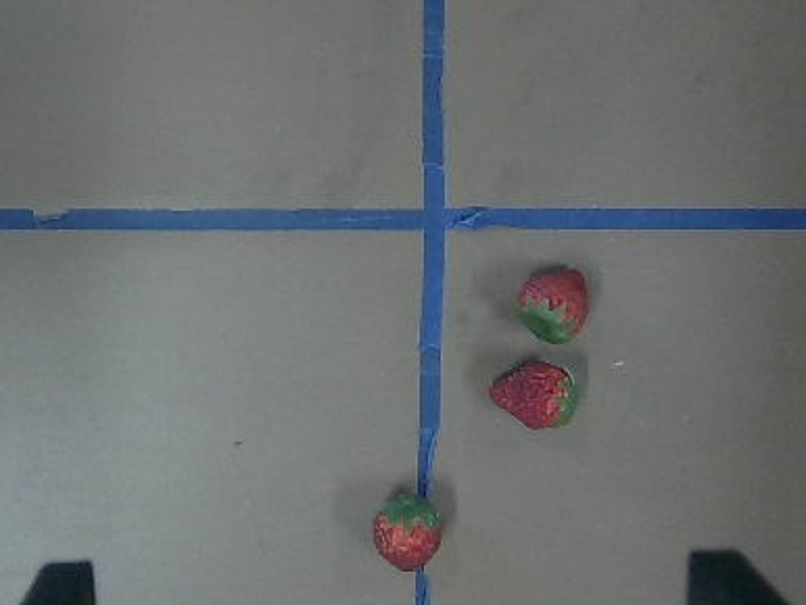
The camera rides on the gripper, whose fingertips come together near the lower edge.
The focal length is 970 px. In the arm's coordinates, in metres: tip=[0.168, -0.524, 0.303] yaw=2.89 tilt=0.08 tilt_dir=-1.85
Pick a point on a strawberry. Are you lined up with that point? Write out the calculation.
Strawberry: pixel (408, 528)
Where the gripper would land: (344, 338)
Gap right in the image ≈ 0.026 m
Gap up in the image ≈ -0.085 m
Image right, in the arm's axes = (cos(yaw), sin(yaw)) = (cos(2.89), sin(2.89)) = (-0.969, 0.249)
Image up, in the arm's axes = (-sin(yaw), cos(yaw)) = (-0.249, -0.969)
Move = gap right · image right + gap up · image up = 0.026 · (-0.969, 0.249) + (-0.085) · (-0.249, -0.969) = (-0.004, 0.089) m
Goal = tip + move = (0.168, -0.524) + (-0.004, 0.089) = (0.164, -0.435) m
Length of the move = √((-0.004)² + 0.089²) = 0.089 m
Lined up (within 0.02 m)? 0.089 ≥ 0.02, so no
